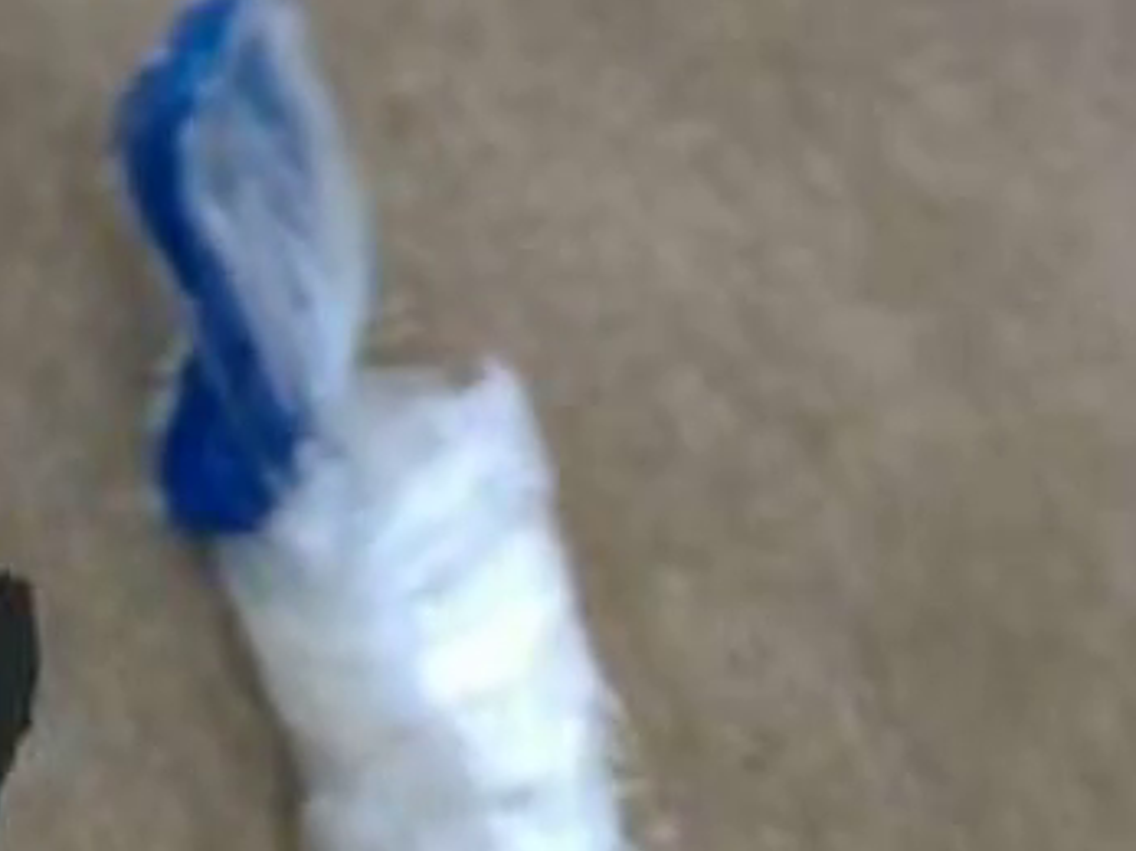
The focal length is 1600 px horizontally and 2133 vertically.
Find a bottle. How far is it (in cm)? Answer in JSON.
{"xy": [463, 839], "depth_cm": 26.7}
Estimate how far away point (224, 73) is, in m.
0.28
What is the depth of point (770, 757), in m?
0.33
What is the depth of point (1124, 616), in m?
0.38
